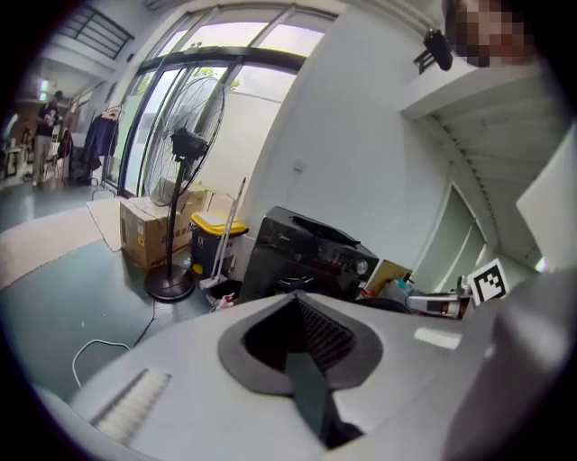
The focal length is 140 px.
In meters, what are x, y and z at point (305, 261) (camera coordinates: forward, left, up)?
(0.558, -0.061, -0.136)

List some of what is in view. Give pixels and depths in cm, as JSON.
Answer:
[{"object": "machine", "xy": [310, 256], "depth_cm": 55.1}]

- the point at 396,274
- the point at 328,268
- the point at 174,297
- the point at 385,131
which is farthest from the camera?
the point at 396,274

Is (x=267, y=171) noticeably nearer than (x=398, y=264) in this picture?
Yes

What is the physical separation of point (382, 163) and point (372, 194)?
334mm

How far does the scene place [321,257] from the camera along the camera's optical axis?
0.55m

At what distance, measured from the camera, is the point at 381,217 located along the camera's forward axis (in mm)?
1259

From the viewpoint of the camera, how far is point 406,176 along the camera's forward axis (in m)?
1.15

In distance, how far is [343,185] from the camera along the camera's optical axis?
1.18 metres

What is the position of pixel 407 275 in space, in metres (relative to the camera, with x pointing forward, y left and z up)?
(1.401, -1.522, -0.613)

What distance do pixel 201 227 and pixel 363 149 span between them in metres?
1.56

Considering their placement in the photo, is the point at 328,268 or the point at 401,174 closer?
the point at 328,268

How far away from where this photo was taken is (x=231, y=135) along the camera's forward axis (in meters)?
1.29

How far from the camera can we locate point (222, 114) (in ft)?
4.02

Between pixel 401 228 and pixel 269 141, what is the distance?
5.462ft

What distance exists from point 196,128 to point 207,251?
1.53 metres

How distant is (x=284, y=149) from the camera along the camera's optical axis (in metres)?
1.10

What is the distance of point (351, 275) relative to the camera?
58.8 cm
